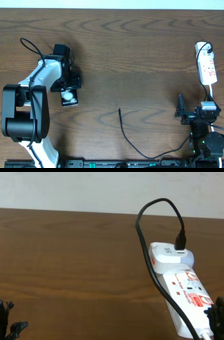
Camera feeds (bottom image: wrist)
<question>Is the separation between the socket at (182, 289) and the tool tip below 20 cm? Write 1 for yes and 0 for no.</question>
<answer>0</answer>
